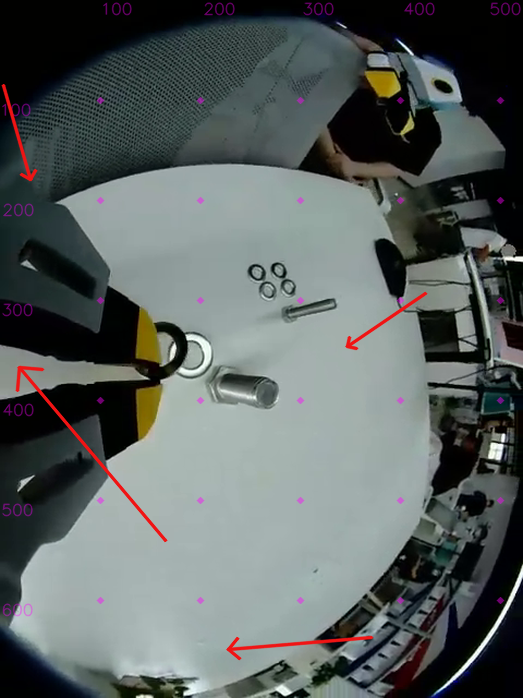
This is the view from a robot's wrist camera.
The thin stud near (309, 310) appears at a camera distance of 19.6 cm.
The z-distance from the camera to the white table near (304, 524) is 25.3 cm.
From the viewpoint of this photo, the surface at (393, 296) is 35.8 cm away.
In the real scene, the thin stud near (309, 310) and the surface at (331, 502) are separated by 26.7 cm, point to point.
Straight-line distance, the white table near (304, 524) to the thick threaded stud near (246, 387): 23.7 cm.
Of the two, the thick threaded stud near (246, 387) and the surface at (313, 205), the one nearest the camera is the thick threaded stud near (246, 387).
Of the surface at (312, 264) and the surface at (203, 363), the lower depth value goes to the surface at (203, 363).
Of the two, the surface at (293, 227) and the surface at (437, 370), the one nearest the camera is the surface at (293, 227).
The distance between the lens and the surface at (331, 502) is 28.0 cm.
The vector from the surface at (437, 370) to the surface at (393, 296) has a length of 194.5 cm.
